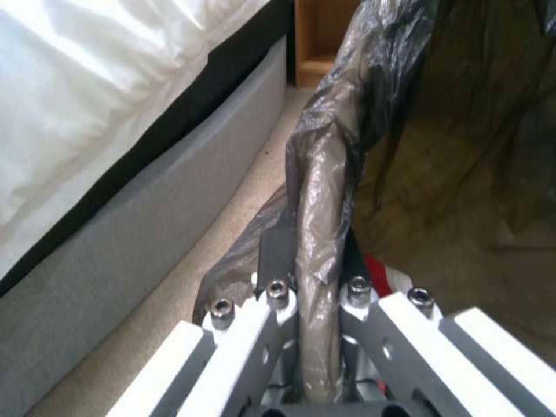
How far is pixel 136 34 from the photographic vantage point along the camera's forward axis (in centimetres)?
44.5

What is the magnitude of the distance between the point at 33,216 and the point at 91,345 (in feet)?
0.862

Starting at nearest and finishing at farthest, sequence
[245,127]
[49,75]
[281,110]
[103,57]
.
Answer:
[49,75]
[103,57]
[245,127]
[281,110]

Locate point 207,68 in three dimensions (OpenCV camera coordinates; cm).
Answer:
(-17.8, -26.7, 70.5)

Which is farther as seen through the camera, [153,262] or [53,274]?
[153,262]

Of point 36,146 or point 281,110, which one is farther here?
point 281,110

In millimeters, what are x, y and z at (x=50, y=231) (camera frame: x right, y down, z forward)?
(-346, 23, 426)

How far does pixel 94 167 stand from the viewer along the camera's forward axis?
0.432 meters

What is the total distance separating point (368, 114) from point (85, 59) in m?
0.407

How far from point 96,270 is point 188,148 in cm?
27.0

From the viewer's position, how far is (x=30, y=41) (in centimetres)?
31.7

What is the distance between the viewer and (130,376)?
19.80 inches

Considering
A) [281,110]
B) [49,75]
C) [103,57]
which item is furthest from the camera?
[281,110]

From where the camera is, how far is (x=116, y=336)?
56.0 cm

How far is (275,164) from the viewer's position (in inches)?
36.12

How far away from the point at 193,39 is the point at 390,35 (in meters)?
0.543

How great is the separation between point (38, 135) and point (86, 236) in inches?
6.80

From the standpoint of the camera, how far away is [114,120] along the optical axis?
0.440 m

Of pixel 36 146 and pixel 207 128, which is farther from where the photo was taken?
pixel 207 128

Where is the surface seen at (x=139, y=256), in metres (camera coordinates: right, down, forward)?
(-0.287, 0.070, 0.584)

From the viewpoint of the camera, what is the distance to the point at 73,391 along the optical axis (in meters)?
0.492

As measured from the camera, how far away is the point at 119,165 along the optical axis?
1.697ft

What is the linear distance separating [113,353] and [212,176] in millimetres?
369
